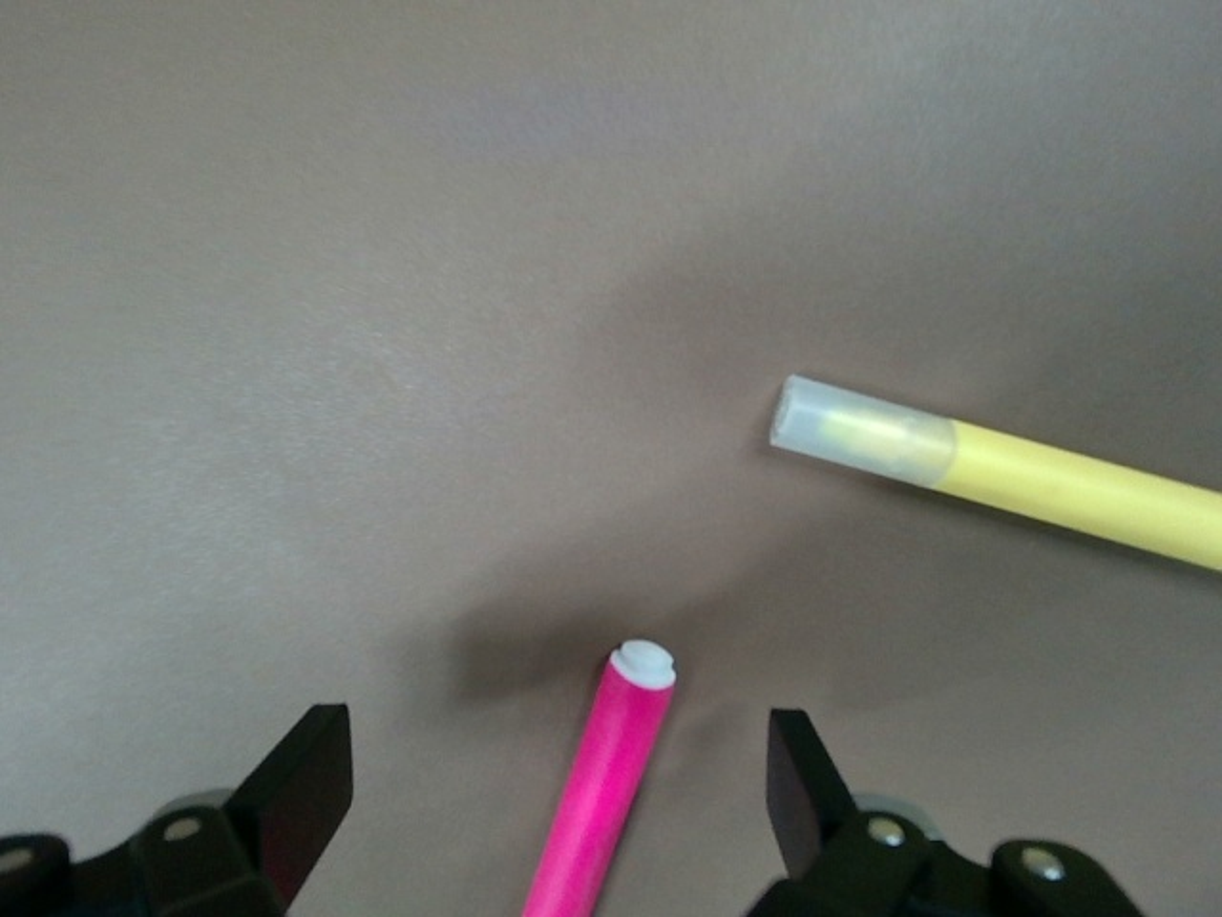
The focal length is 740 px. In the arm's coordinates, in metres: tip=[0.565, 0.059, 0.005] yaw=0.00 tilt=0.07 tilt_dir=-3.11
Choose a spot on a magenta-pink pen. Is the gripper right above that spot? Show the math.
Magenta-pink pen: pixel (606, 782)
Going straight down, the gripper lands at: (574, 701)
Offset right in the picture ≈ 0.008 m
Offset up in the picture ≈ -0.016 m
Picture right, in the arm's axes = (cos(yaw), sin(yaw)) = (cos(0.00), sin(0.00)) = (1.000, 0.000)
Picture up, in the arm's axes = (-sin(yaw), cos(yaw)) = (0.000, 1.000)
Move = offset right × picture right + offset up × picture up = 0.008 × (1.000, 0.000) + (-0.016) × (0.000, 1.000) = (0.008, -0.016) m
Target = tip + move = (0.565, 0.059) + (0.008, -0.016) = (0.573, 0.043) m
Distance to move = √(0.008² + (-0.016)²) = 0.018 m
Lined up (within 0.02 m)? 0.018 < 0.02, so yes
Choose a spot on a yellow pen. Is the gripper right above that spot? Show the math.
Yellow pen: pixel (995, 472)
Going straight down, the gripper lands at: (574, 701)
Offset right in the picture ≈ 0.092 m
Offset up in the picture ≈ 0.057 m
Picture right, in the arm's axes = (cos(yaw), sin(yaw)) = (cos(0.00), sin(0.00)) = (1.000, 0.000)
Picture up, in the arm's axes = (-sin(yaw), cos(yaw)) = (0.000, 1.000)
Move = offset right × picture right + offset up × picture up = 0.092 × (1.000, 0.000) + 0.057 × (0.000, 1.000) = (0.092, 0.057) m
Target = tip + move = (0.565, 0.059) + (0.092, 0.057) = (0.657, 0.116) m
Distance to move = √(0.092² + 0.057²) = 0.108 m
Lined up (within 0.02 m)? 0.108 ≥ 0.02, so no
